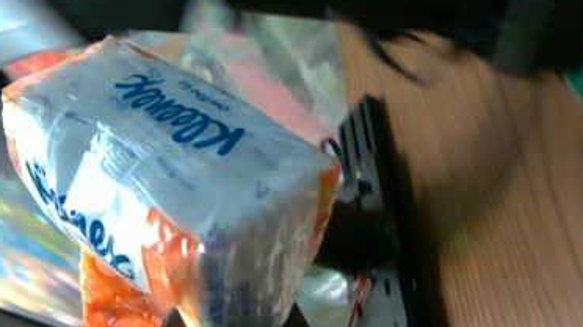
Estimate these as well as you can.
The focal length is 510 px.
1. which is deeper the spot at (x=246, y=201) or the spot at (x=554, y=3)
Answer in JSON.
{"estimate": "spot at (x=554, y=3)"}
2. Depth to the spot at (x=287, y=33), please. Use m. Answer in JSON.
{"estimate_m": 0.996}
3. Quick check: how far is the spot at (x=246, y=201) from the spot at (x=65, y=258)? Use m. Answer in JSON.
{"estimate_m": 1.600}
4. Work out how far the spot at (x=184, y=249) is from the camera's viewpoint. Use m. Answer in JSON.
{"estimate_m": 0.065}
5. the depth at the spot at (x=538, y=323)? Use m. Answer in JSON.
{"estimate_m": 0.328}
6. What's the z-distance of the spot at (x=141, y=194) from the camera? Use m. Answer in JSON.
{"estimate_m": 0.071}
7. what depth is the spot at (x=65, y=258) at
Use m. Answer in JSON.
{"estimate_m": 1.486}
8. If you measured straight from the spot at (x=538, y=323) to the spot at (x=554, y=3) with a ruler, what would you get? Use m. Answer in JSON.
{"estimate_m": 0.223}
